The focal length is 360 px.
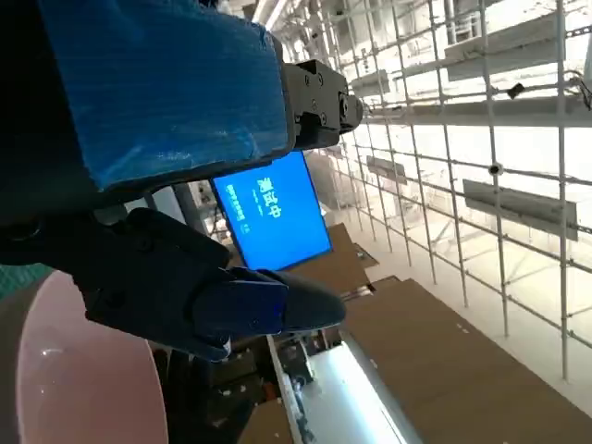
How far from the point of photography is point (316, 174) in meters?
6.049

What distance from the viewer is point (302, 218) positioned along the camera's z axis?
1.464 meters

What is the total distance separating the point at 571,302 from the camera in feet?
9.316

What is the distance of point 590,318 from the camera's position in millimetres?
2700

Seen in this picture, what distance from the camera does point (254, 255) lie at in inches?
56.50

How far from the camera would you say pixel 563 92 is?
239.2 cm
